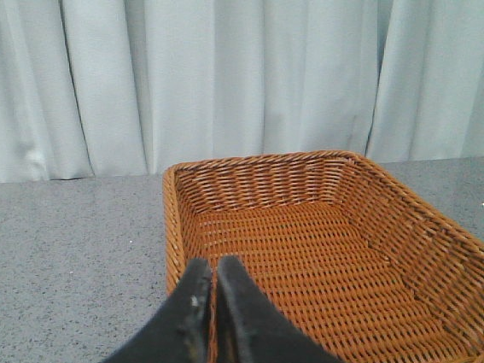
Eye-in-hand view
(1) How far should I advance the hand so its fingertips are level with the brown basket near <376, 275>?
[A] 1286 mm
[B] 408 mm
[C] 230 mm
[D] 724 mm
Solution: [C] 230 mm
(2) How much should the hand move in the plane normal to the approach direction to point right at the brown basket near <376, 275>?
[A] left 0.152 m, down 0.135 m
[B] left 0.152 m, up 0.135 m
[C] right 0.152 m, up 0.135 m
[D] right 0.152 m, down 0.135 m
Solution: [D] right 0.152 m, down 0.135 m
